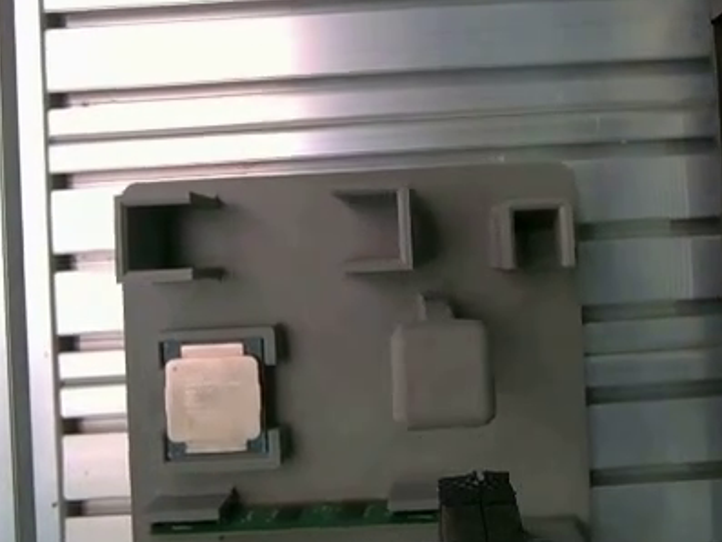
How far is the spot at <575, 455> away from the spot at <295, 191> in metres?
0.184
Range to the spot at <353, 322> in metres?
0.350
How distant is the spot at <268, 144> from the spot at <353, 468> in metres?
0.162
